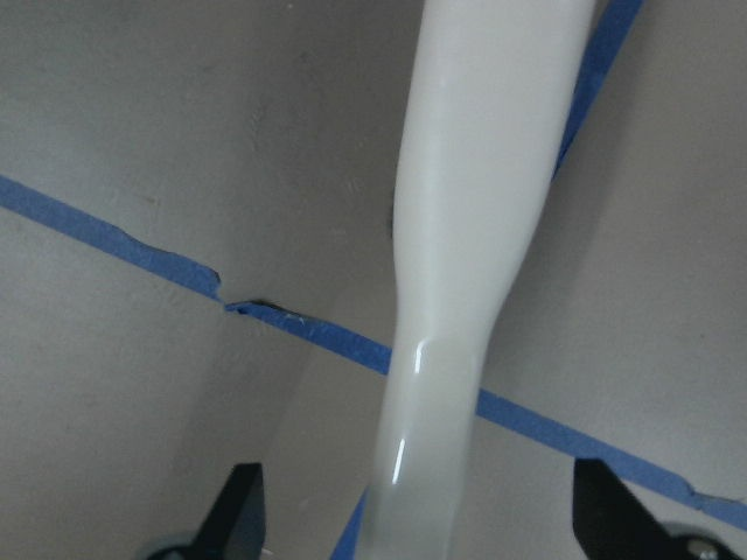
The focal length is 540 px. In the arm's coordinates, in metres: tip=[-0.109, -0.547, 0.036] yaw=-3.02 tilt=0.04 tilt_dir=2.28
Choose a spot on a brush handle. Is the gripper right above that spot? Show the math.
Brush handle: at (496, 61)
Spot straight below the gripper: (416, 476)
Gap right in the picture ≈ 0.018 m
Gap up in the picture ≈ 0.113 m
Picture right, in the arm's axes = (cos(yaw), sin(yaw)) = (cos(-3.02), sin(-3.02)) = (-0.993, -0.121)
Picture up, in the arm's axes = (-sin(yaw), cos(yaw)) = (0.121, -0.993)
Move = gap right · picture right + gap up · picture up = 0.018 · (-0.993, -0.121) + 0.113 · (0.121, -0.993) = (-0.004, -0.114) m
Target = tip + move = (-0.109, -0.547) + (-0.004, -0.114) = (-0.113, -0.661) m
Distance to move = √((-0.004)² + (-0.114)²) = 0.114 m
Lined up (within 0.02 m)? 0.114 ≥ 0.02, so no
